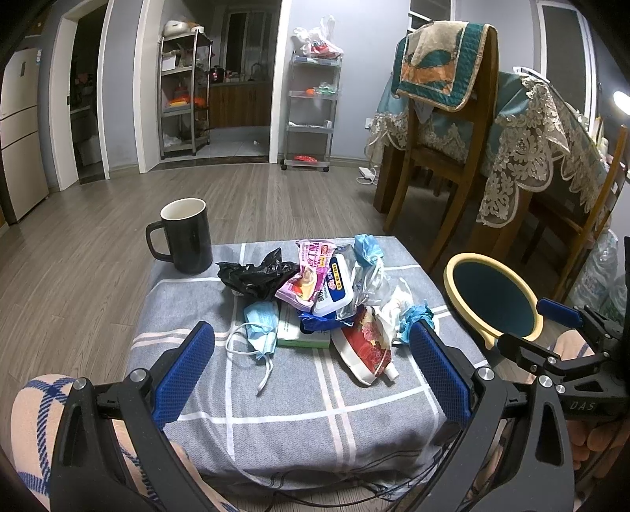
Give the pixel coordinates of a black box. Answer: This image doesn't seem to have a black box in it.
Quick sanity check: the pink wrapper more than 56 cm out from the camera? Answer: no
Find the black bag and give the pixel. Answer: (x=256, y=275)
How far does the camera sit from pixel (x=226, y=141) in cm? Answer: The depth is 249.2 cm.
